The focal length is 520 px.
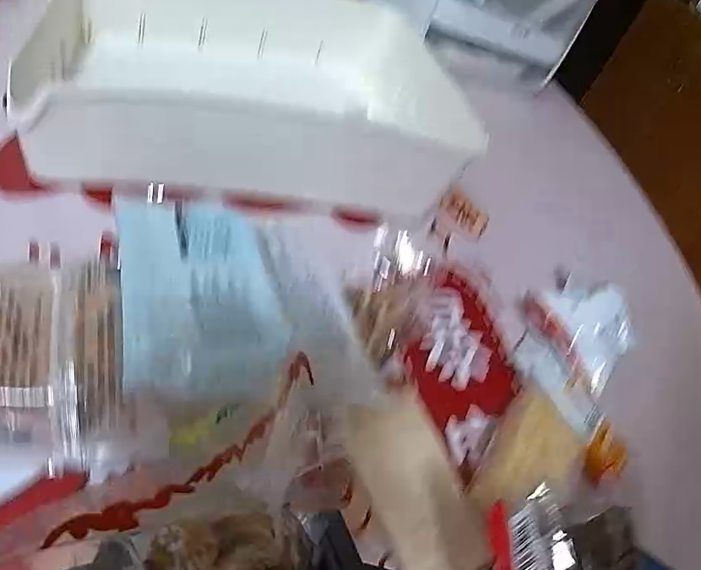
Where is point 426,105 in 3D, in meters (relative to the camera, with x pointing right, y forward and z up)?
(0.072, 0.431, 0.156)

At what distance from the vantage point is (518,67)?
0.64 m

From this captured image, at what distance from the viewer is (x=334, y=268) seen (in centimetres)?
34.8

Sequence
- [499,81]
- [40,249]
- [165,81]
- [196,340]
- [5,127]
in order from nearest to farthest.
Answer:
[196,340]
[40,249]
[5,127]
[165,81]
[499,81]

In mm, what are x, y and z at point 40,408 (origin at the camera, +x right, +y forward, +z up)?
(-131, 188, -49)

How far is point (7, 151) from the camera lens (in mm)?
315

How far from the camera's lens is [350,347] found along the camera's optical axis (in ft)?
0.82

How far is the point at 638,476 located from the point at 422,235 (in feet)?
0.85

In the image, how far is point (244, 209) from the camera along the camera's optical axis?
13.83 inches

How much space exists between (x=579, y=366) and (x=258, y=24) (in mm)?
416

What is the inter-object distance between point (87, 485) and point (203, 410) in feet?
0.22

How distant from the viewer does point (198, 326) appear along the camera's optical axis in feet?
0.71

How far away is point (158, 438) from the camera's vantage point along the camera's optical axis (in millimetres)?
219

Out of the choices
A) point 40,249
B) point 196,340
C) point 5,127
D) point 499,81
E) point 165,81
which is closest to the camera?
point 196,340

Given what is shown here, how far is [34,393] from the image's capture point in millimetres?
188

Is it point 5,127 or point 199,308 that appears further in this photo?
point 5,127

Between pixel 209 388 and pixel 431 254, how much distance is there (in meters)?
0.24

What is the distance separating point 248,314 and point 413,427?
112 mm

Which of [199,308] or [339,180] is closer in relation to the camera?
[199,308]

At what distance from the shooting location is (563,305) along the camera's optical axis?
14.43 inches

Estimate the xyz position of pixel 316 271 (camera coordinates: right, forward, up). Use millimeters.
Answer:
(-19, 286, 7)

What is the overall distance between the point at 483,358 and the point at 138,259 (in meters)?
0.23

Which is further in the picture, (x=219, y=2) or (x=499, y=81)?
(x=499, y=81)
